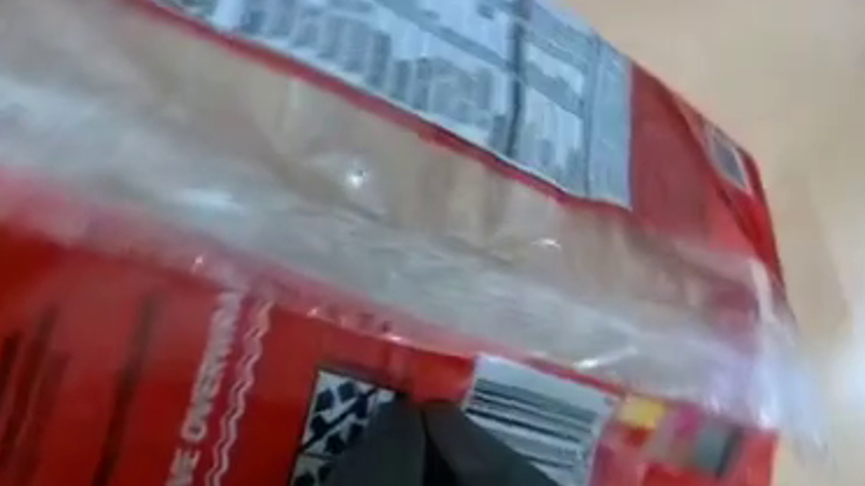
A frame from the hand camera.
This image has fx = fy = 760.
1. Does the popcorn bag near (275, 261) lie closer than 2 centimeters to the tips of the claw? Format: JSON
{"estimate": false}
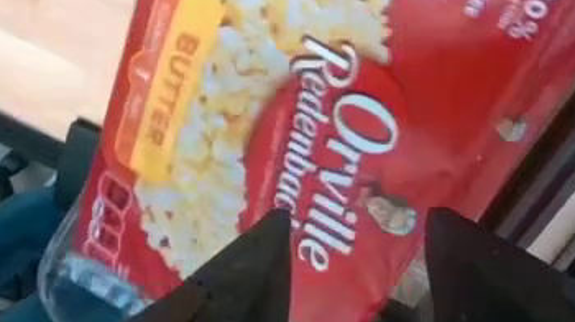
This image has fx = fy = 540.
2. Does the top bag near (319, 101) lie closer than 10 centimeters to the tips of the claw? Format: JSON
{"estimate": true}
